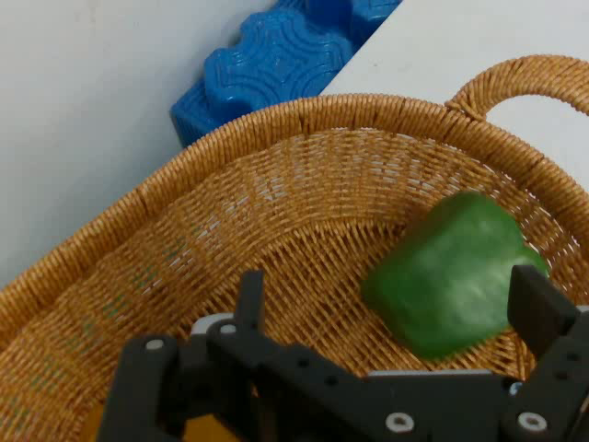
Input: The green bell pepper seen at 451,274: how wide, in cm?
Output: Looks like 8.1 centimeters.
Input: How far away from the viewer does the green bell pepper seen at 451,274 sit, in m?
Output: 0.257 meters from the camera.
